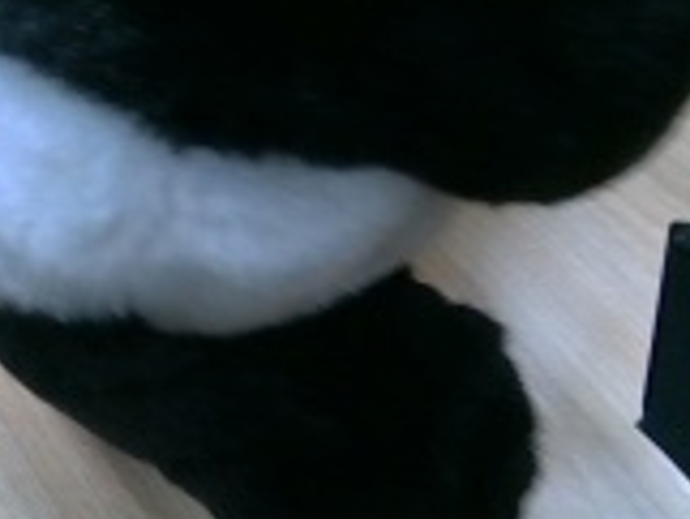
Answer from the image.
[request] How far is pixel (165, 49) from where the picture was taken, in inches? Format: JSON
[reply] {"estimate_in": 3.9}
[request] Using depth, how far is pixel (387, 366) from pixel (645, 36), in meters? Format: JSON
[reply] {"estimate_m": 0.055}
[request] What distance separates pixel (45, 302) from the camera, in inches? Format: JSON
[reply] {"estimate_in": 4.6}
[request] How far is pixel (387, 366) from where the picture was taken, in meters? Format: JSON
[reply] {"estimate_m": 0.130}
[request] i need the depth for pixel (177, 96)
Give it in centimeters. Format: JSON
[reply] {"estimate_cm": 10.1}
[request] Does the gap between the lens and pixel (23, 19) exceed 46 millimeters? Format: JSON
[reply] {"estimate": true}
